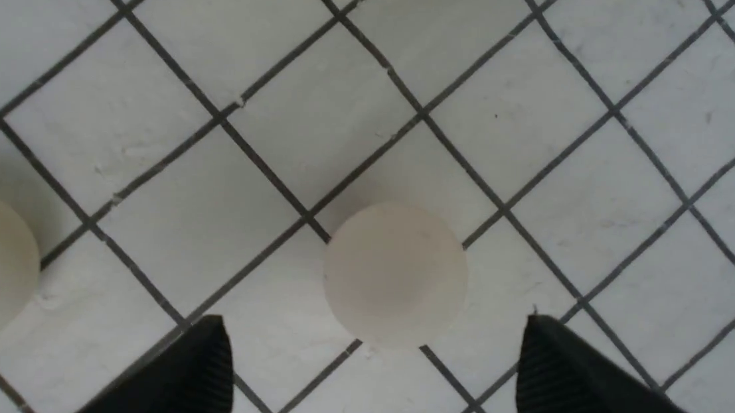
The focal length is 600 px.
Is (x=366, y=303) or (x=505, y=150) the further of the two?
(x=505, y=150)

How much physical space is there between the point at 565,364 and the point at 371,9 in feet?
0.415

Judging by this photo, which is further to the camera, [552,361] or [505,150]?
[505,150]

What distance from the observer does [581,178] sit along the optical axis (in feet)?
0.629

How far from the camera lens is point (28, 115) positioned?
17.2 cm

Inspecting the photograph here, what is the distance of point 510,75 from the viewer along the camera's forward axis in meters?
0.189

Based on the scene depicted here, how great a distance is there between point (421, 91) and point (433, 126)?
12mm

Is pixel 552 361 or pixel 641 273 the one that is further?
pixel 641 273

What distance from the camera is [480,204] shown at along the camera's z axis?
188 millimetres

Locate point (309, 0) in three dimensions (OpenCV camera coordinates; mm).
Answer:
(-18, -62, 182)

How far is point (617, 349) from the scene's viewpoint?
194 mm

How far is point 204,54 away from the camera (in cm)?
17.8

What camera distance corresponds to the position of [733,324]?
0.197 metres

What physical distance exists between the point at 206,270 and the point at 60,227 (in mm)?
43

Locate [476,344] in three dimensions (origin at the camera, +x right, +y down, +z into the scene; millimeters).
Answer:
(34, 43, 188)

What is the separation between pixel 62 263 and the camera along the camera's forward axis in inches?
6.80

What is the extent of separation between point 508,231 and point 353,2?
0.085 metres

